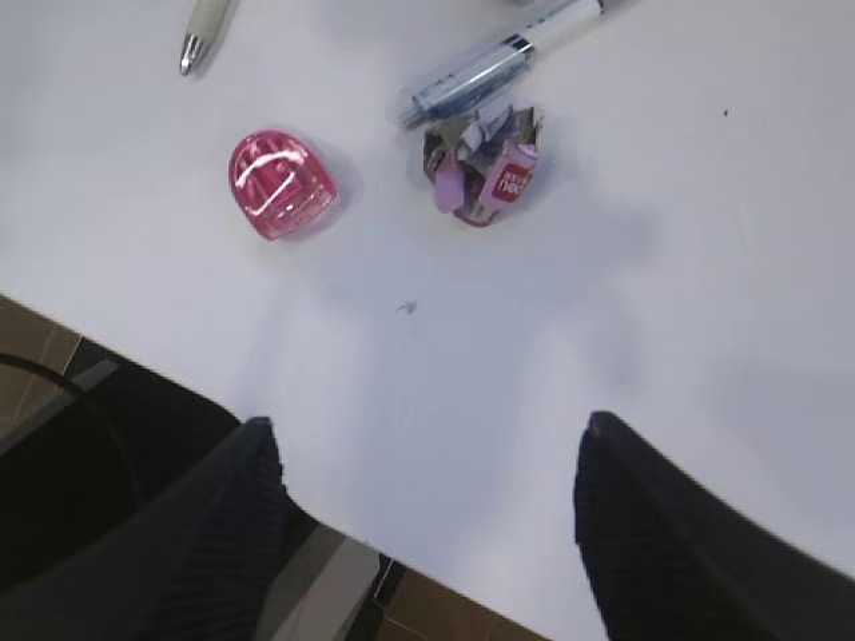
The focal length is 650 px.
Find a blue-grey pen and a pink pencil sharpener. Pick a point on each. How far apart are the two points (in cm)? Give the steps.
Blue-grey pen: pixel (490, 72), depth ≈ 27.0 cm
Pink pencil sharpener: pixel (281, 180), depth ≈ 26.6 cm
Offset in the image plane ≈ 9.6 cm
Depth offset = 27.0 - 26.6 = 0.4 cm
Straight-line distance = √(offset in the image plane² + depth offset²) = √(9.6² + 0.4²) = 9.6 cm
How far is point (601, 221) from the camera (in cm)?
27.3
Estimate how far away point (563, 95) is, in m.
0.276
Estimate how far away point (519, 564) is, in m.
0.272
